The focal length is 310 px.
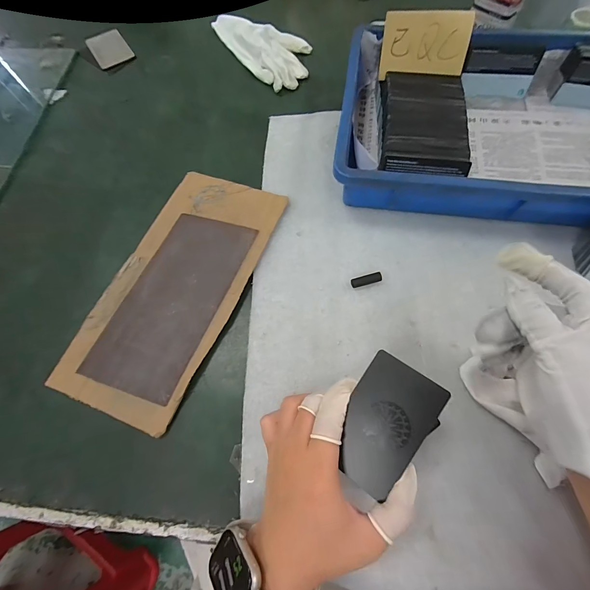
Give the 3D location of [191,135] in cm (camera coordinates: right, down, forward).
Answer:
(-14.2, -21.8, 42.3)

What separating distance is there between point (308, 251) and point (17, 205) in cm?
36.6

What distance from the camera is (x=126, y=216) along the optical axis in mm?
379

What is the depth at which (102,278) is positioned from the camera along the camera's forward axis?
342 mm

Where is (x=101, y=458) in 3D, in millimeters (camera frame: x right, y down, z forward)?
(-170, 143, 271)

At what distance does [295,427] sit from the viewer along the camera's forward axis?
0.219 meters

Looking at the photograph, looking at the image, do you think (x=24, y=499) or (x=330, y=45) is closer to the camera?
(x=24, y=499)

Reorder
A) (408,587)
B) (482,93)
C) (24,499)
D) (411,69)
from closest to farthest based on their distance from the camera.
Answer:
(408,587) → (24,499) → (411,69) → (482,93)

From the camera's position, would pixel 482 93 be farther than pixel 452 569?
Yes

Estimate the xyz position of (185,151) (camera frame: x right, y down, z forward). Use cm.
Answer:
(-14.6, -19.2, 41.2)

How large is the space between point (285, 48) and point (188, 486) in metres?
0.565

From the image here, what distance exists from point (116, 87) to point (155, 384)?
445mm

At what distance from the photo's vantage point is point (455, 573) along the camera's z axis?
0.225 m

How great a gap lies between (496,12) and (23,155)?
64.6cm

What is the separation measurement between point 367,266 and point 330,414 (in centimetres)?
17.4

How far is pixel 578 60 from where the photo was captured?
360 millimetres

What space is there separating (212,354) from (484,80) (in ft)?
1.574

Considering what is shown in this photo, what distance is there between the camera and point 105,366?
11.69 inches

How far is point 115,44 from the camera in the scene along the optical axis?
1.632 feet

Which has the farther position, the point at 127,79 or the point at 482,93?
the point at 127,79

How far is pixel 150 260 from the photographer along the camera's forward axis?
34.4cm

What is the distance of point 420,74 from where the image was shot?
357mm

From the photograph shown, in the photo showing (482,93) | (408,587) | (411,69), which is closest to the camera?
(408,587)
